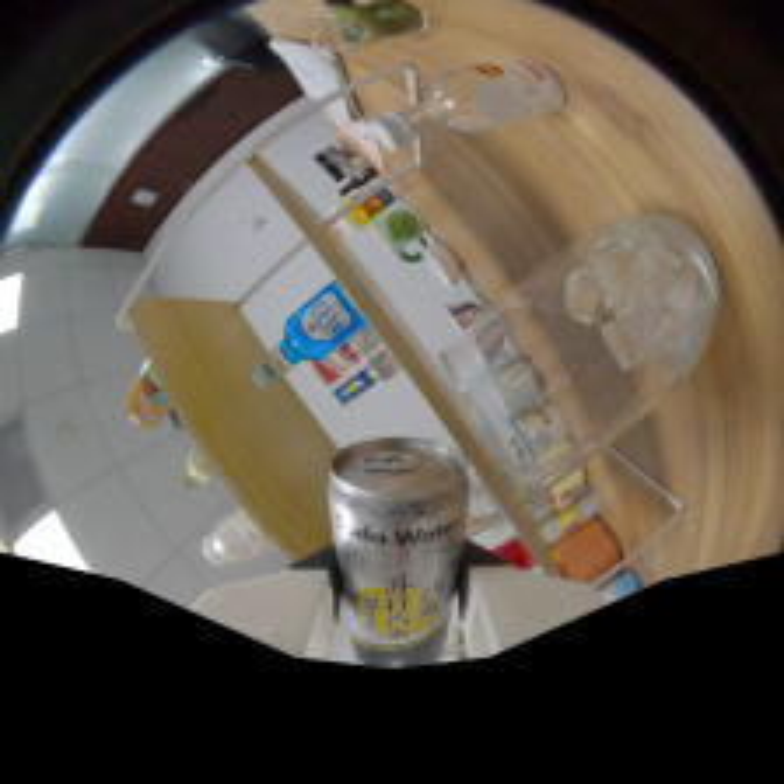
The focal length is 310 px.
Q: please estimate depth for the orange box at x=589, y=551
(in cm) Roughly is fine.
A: That's 56 centimeters.
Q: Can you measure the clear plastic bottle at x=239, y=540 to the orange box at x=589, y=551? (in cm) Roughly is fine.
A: 74 centimeters or so.
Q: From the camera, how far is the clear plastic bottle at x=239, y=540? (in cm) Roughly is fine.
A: The depth is 24 centimeters.
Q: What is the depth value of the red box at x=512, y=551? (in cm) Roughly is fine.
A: Roughly 23 centimeters.
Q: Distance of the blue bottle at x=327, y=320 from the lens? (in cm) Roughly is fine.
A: Estimated at 19 centimeters.
